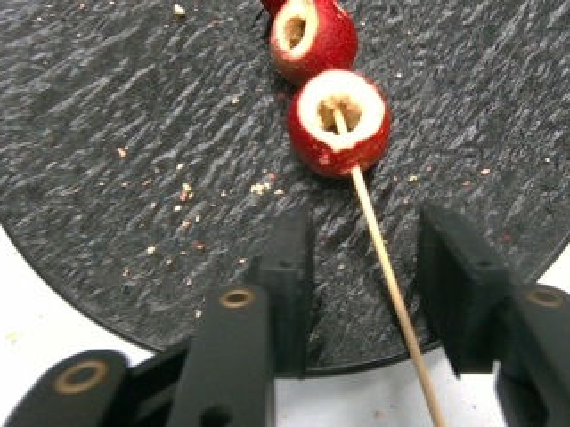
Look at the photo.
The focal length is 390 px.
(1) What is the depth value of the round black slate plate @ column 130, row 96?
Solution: 13.2 cm
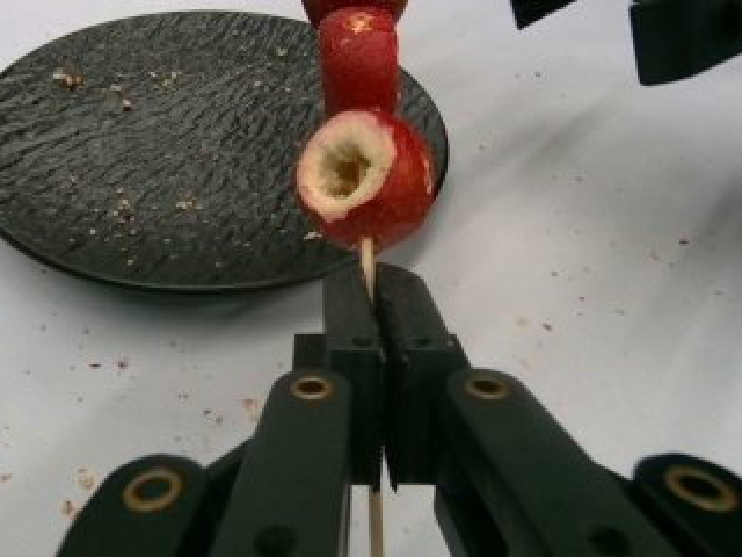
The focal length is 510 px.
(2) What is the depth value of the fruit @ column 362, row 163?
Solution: 9.5 cm
